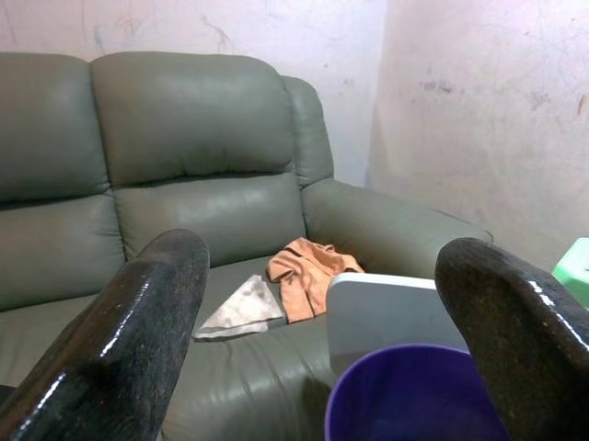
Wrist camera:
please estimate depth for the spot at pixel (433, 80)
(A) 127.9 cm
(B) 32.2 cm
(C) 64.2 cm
A
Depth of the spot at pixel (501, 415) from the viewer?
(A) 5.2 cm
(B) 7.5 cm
B
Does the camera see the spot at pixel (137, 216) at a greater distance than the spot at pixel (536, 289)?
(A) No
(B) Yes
B
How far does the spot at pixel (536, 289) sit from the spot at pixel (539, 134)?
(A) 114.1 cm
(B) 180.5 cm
A
